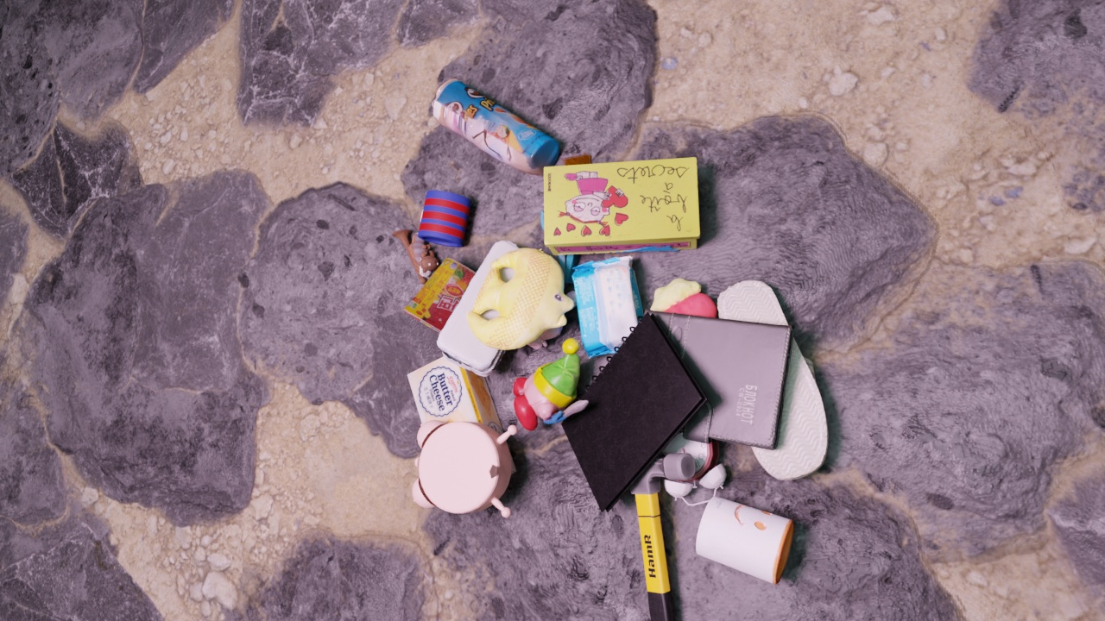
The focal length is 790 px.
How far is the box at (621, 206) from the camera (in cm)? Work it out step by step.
Opposite edges: (542, 211), (699, 204)
True size ~ 22.6 cm
Apparent size = sqrt((699 - 542)**2 + (211 - 204)**2) = 157 px
Depth = focal length * true size / apparent size = 790 * 22.6 / 157 = 113.7 cm
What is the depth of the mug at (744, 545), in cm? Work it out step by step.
Opposite edges: (698, 525), (789, 553)
True size ~ 12.2 cm
Apparent size = sqrt((789 - 698)**2 + (553 - 525)**2) = 95 px
Depth = focal length * true size / apparent size = 790 * 12.2 / 95 = 101.5 cm
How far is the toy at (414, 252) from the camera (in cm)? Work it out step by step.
Opposite edges: (397, 230), (427, 280)
True size ~ 9.8 cm
Apparent size = sqrt((427 - 397)**2 + (280 - 230)**2) = 58 px
Depth = focal length * true size / apparent size = 790 * 9.8 / 58 = 133.5 cm
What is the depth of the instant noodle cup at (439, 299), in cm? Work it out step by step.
Opposite edges: (460, 262), (421, 321)
True size ~ 11.3 cm
Apparent size = sqrt((460 - 421)**2 + (321 - 262)**2) = 71 px
Depth = focal length * true size / apparent size = 790 * 11.3 / 71 = 125.7 cm
